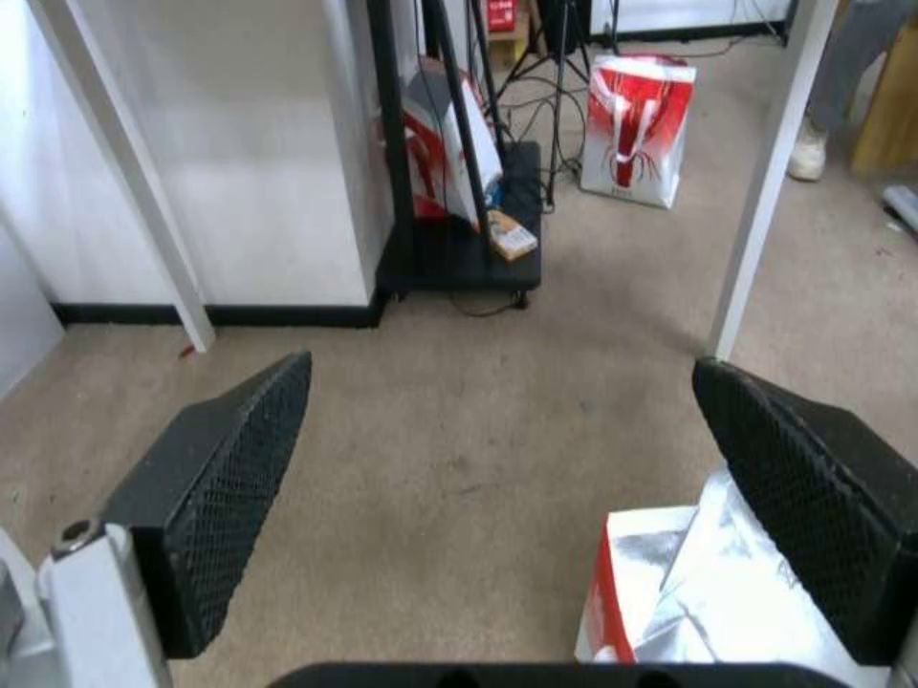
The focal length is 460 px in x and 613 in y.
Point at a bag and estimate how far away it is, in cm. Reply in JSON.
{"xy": [639, 94], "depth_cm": 131.3}
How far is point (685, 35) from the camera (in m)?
2.576
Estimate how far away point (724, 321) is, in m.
0.924
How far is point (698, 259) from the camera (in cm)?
124.3
